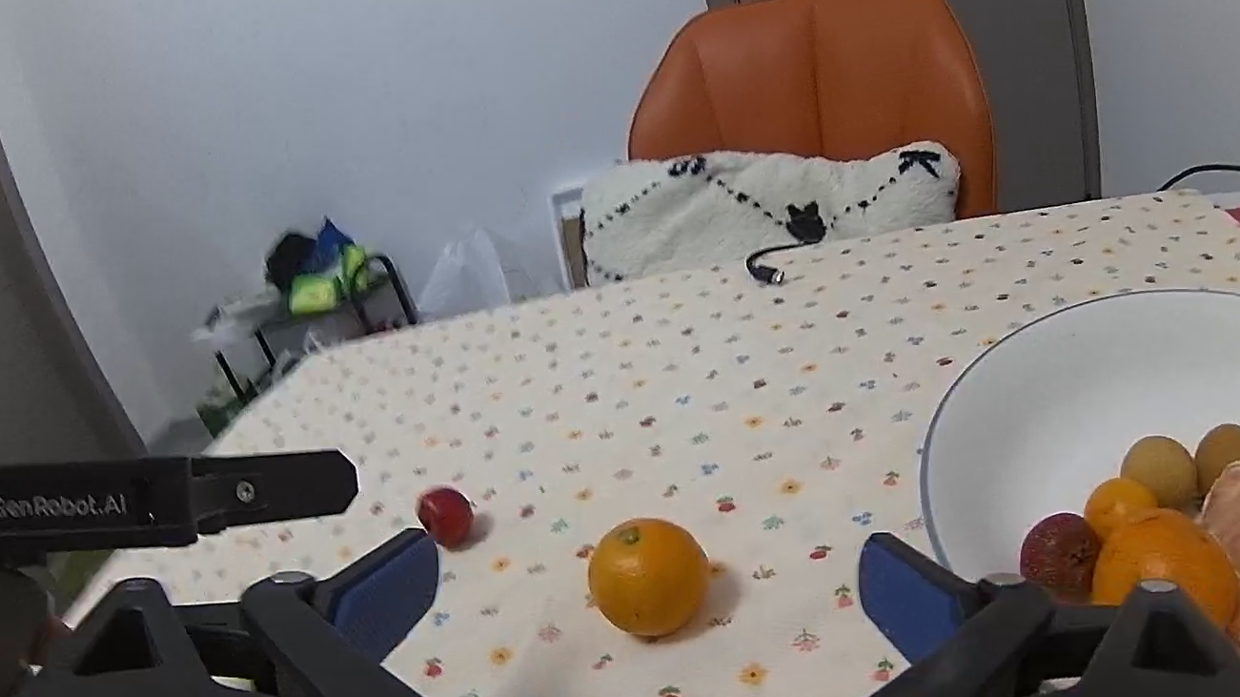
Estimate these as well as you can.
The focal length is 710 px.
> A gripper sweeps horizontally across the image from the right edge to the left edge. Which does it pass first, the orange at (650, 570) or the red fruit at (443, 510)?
The orange
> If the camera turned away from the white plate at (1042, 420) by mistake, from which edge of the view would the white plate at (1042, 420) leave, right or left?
Right
